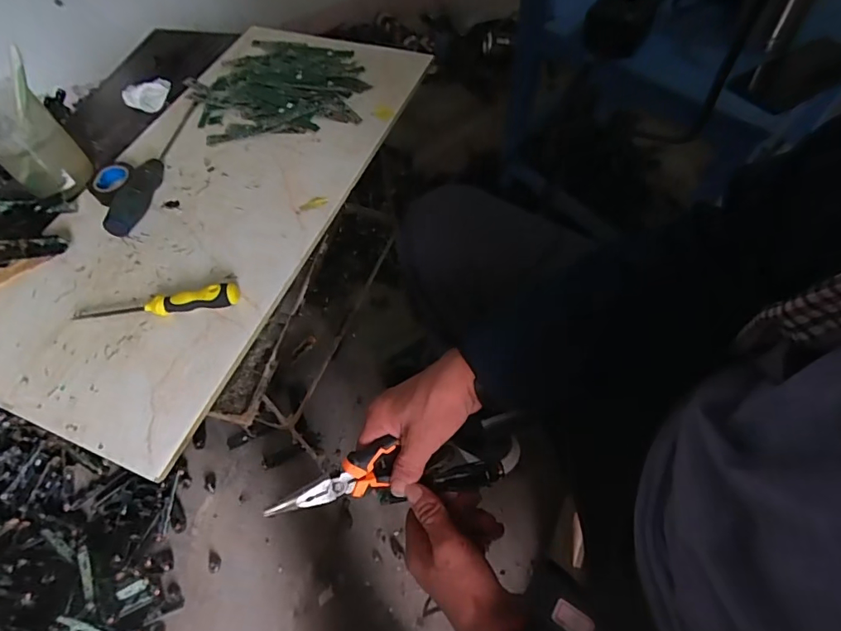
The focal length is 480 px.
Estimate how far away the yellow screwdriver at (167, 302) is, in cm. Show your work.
Edge pixels: (73, 319), (240, 290)
True span parallel to the image plane ≈ 16.0 cm
Apparent span = √((240 − 73)² + (319 − 290)²) = 169 px
Depth = focal length × true span / apparent span = 480 × 16.0 / 169 = 45.4 cm
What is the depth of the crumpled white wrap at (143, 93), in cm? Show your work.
Edge pixels: (121, 98), (171, 85)
True span parallel to the image plane ≈ 7.1 cm
Apparent span = √((171 − 121)² + (98 − 85)²) = 52 px
Depth = focal length × true span / apparent span = 480 × 7.1 / 52 = 65.5 cm
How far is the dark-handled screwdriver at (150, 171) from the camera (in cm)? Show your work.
Edge pixels: (195, 101), (111, 234)
True span parallel to the image plane ≈ 18.4 cm
Apparent span = √((195 − 111)² + (234 − 101)²) = 157 px
Depth = focal length × true span / apparent span = 480 × 18.4 / 157 = 56.3 cm
